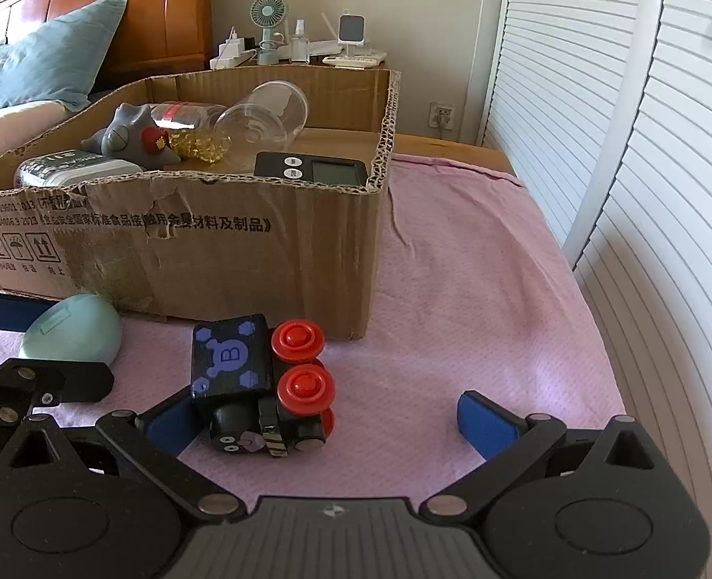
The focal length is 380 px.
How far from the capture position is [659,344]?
314mm

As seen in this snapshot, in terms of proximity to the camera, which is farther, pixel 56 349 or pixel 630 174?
pixel 630 174

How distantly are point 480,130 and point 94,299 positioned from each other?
4.128ft

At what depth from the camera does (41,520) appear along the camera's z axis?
37 millimetres

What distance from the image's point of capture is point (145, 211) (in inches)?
5.07

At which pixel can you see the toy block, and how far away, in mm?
(232, 362), 131 mm

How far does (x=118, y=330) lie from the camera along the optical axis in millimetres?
152

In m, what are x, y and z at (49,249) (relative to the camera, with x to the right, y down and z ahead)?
(-0.151, -0.022, 0.147)

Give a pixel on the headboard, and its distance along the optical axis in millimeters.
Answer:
(129, 14), 767 millimeters

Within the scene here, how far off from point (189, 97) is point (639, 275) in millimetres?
521

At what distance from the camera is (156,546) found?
0.041 m

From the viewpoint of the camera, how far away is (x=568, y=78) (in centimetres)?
56.7

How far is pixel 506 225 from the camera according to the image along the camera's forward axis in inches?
9.81

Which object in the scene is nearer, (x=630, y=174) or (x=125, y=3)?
(x=630, y=174)

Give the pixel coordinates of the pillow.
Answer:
[35, 66]

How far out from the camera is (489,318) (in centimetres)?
19.0

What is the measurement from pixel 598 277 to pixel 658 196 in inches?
6.14

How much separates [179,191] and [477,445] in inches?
5.26

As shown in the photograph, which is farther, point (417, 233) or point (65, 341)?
point (417, 233)

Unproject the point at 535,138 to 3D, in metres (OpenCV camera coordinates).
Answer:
(0.401, -0.336, 0.750)
